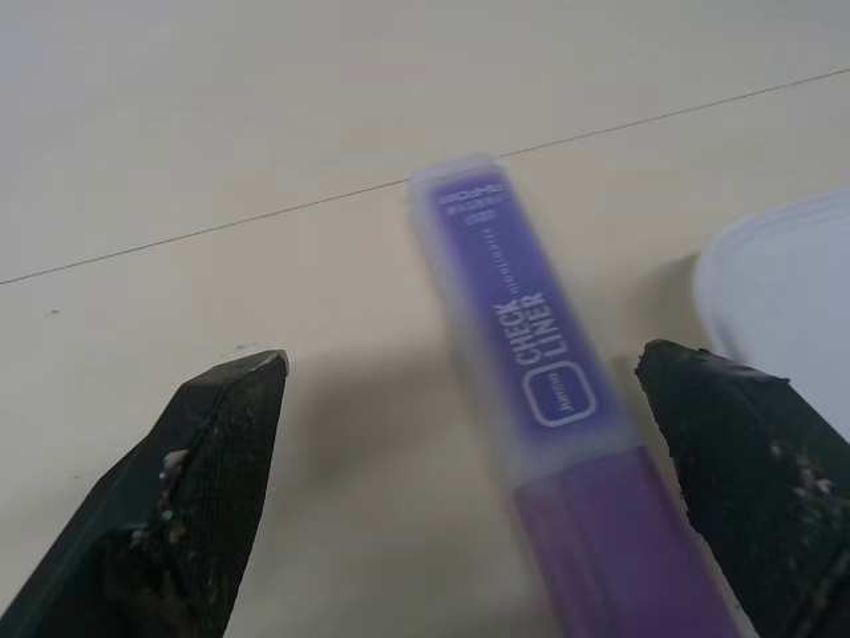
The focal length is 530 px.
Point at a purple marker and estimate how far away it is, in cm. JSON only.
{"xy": [624, 568], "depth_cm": 9.1}
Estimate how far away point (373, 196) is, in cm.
16.2
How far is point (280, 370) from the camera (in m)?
0.099
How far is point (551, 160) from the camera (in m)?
0.167
